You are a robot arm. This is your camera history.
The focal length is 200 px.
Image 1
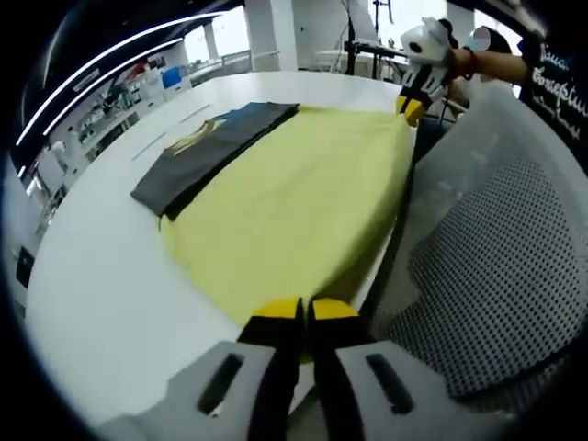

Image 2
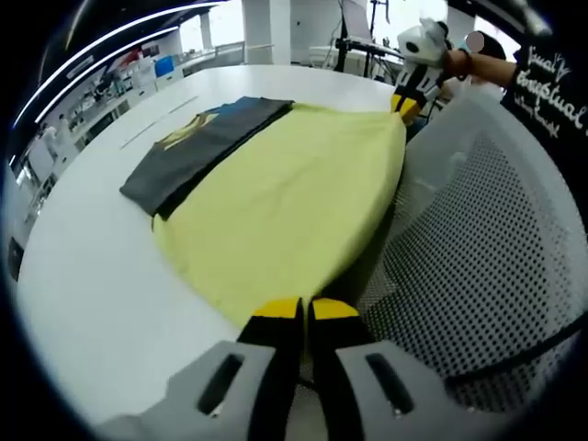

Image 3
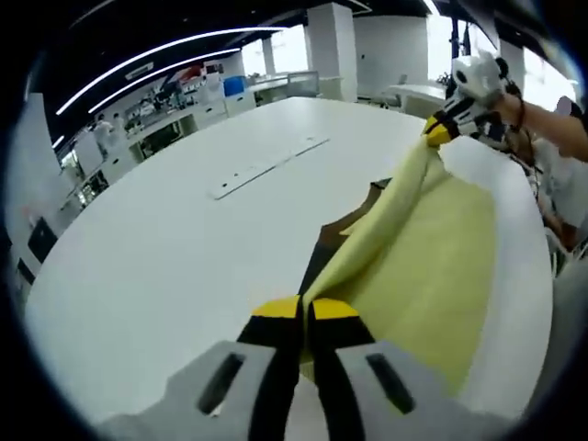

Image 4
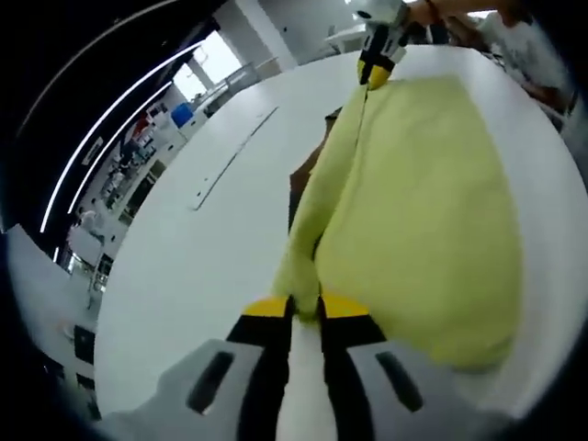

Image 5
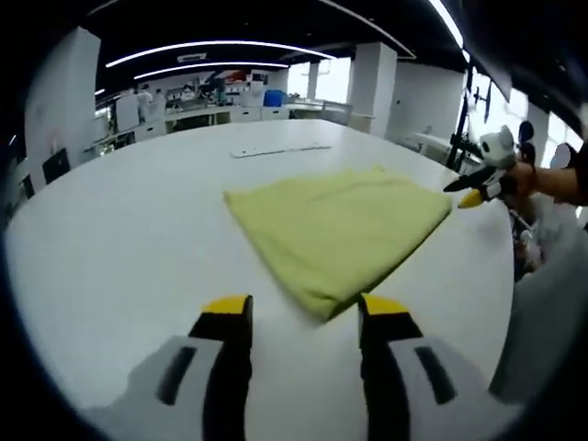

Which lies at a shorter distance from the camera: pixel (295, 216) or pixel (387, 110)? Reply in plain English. In the comparison between pixel (295, 216) and pixel (387, 110), the closer to the camera is pixel (295, 216).
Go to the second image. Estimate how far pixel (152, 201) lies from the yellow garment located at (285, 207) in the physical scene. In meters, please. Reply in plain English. The distance from the yellow garment located at (285, 207) to pixel (152, 201) is 0.179 m.
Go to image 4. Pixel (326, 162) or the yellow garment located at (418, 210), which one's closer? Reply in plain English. Looking at the yellow garment located at (418, 210) and pixel (326, 162), the camera sits closer to the yellow garment located at (418, 210).
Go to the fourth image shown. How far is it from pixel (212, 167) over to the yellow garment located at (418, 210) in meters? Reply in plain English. Going straight from pixel (212, 167) to the yellow garment located at (418, 210) covers 0.379 m.
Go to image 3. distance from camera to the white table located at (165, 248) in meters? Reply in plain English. The estimated depth of the white table located at (165, 248) from the camera is 0.233 m.
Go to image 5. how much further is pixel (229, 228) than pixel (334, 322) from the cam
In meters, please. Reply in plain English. Pixel (229, 228) is more remote from the camera than pixel (334, 322) by 0.083 m.
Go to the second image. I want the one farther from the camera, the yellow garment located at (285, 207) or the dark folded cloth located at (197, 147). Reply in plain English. As for the yellow garment located at (285, 207) and the dark folded cloth located at (197, 147), the farther away is the dark folded cloth.
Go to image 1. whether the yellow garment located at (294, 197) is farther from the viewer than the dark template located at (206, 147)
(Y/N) N.
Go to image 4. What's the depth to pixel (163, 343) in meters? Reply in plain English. Measured from the camera, pixel (163, 343) is 0.168 m away.
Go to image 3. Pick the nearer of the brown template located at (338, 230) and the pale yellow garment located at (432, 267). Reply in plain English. Measured from the camera, the closer of the brown template located at (338, 230) and the pale yellow garment located at (432, 267) is the pale yellow garment.
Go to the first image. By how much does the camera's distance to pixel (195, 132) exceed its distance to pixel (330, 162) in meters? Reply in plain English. Pixel (195, 132) is more remote from the camera than pixel (330, 162) by 0.127 m.
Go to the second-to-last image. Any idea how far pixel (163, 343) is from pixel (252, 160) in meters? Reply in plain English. Measured in 3D, the distance from pixel (163, 343) to pixel (252, 160) is 0.311 m.
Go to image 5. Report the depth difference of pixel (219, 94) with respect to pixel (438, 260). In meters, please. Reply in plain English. The difference in camera distance, pixel (219, 94) minus pixel (438, 260), is 4.563 m.
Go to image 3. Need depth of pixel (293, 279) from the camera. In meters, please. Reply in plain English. The camera sees pixel (293, 279) at a depth of 0.188 m.
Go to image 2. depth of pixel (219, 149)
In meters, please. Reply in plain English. From where the picture was taken, pixel (219, 149) is about 0.255 m away.
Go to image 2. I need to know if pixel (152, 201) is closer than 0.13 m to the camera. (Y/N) N.
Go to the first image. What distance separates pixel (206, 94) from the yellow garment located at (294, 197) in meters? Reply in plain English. In the real scene, pixel (206, 94) and the yellow garment located at (294, 197) are separated by 0.769 m, point to point.
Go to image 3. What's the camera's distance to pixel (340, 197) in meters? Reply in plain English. The distance from the camera to pixel (340, 197) is 0.275 m.
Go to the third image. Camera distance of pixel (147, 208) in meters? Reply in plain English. Looking through the camera, pixel (147, 208) is about 0.321 m away.
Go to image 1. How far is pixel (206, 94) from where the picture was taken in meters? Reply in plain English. The distance between the lens and pixel (206, 94) is 0.620 m.
